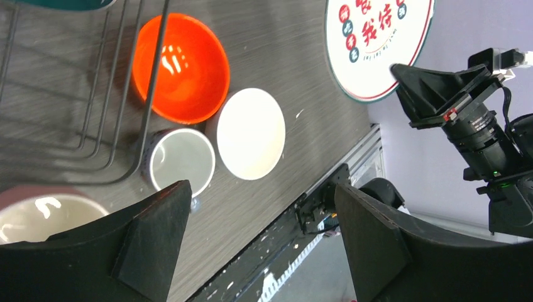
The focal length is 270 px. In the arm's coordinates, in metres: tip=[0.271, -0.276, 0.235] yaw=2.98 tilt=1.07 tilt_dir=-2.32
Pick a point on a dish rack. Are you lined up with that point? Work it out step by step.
Dish rack: at (75, 124)
Where the gripper would land if lowered straight down: (124, 161)
Offset right in the image ~ -0.045 m
Offset up in the image ~ 0.040 m
Image right, in the arm's axes = (cos(yaw), sin(yaw)) = (cos(2.98), sin(2.98)) = (-0.987, 0.161)
Image up, in the arm's axes = (-sin(yaw), cos(yaw)) = (-0.161, -0.987)
Move = offset right * image right + offset up * image up = -0.045 * (-0.987, 0.161) + 0.040 * (-0.161, -0.987) = (0.038, -0.047) m
New position = tip + move = (0.271, -0.276) + (0.038, -0.047) = (0.309, -0.323) m
Distance to move = sqrt(0.038**2 + (-0.047)**2) = 0.060 m
Lined up (within 0.02 m)? 0.060 >= 0.02, so no
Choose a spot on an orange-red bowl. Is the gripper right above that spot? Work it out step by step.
Orange-red bowl: at (193, 78)
Where the gripper would land if lowered straight down: (124, 161)
Offset right in the image ~ 0.067 m
Offset up in the image ~ 0.097 m
Image right, in the arm's axes = (cos(yaw), sin(yaw)) = (cos(2.98), sin(2.98)) = (-0.987, 0.161)
Image up, in the arm's axes = (-sin(yaw), cos(yaw)) = (-0.161, -0.987)
Move = offset right * image right + offset up * image up = 0.067 * (-0.987, 0.161) + 0.097 * (-0.161, -0.987) = (-0.082, -0.085) m
New position = tip + move = (0.271, -0.276) + (-0.082, -0.085) = (0.189, -0.361) m
Distance to move = sqrt((-0.082)**2 + (-0.085)**2) = 0.118 m
Lined up (within 0.02 m)? 0.118 >= 0.02, so no
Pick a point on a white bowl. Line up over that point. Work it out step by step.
White bowl: at (245, 131)
Where the gripper would land if lowered straight down: (124, 161)
Offset right in the image ~ 0.142 m
Offset up in the image ~ 0.035 m
Image right, in the arm's axes = (cos(yaw), sin(yaw)) = (cos(2.98), sin(2.98)) = (-0.987, 0.161)
Image up, in the arm's axes = (-sin(yaw), cos(yaw)) = (-0.161, -0.987)
Move = offset right * image right + offset up * image up = 0.142 * (-0.987, 0.161) + 0.035 * (-0.161, -0.987) = (-0.146, -0.012) m
New position = tip + move = (0.271, -0.276) + (-0.146, -0.012) = (0.125, -0.288) m
Distance to move = sqrt((-0.146)**2 + (-0.012)**2) = 0.146 m
Lined up before moving (within 0.02 m)? 0.146 >= 0.02, so no
